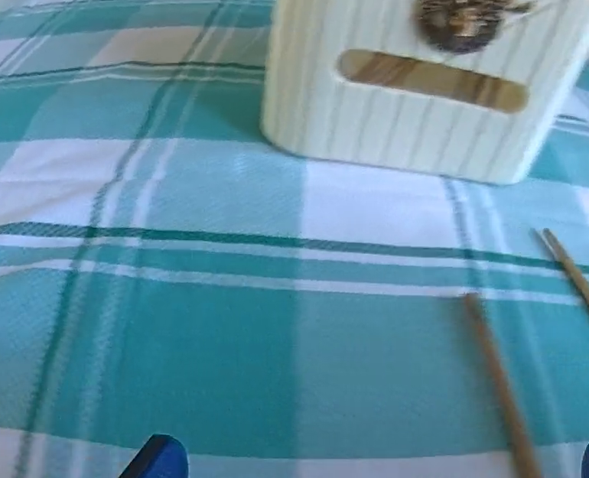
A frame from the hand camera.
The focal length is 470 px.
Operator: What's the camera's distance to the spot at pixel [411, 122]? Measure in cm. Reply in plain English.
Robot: The camera sees the spot at pixel [411, 122] at a depth of 23.2 centimeters.
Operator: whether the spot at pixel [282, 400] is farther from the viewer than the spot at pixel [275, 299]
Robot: no
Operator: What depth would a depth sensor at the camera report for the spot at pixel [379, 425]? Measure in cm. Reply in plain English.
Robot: Relative to the camera, the spot at pixel [379, 425] sits at a depth of 15.3 centimeters.
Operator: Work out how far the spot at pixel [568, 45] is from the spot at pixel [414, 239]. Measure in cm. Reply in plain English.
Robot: In the real scene, the spot at pixel [568, 45] and the spot at pixel [414, 239] are separated by 12.4 centimeters, point to point.
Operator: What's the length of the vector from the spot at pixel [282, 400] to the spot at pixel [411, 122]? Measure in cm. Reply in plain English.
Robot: The real-world distance between the spot at pixel [282, 400] and the spot at pixel [411, 122] is approximately 15.1 centimeters.
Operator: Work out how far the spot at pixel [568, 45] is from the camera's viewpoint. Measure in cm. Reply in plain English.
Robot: From the viewpoint of this photo, the spot at pixel [568, 45] is 18.7 centimeters away.
